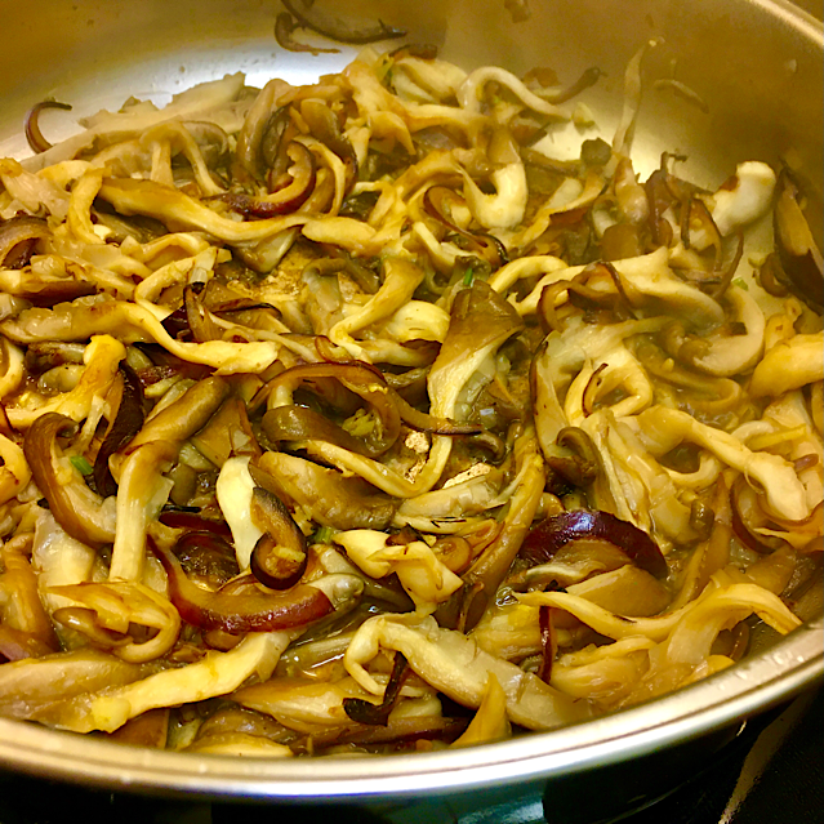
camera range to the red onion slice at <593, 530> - 30 centimetres.
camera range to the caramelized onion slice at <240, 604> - 28 centimetres.
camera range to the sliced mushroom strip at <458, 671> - 27 centimetres.
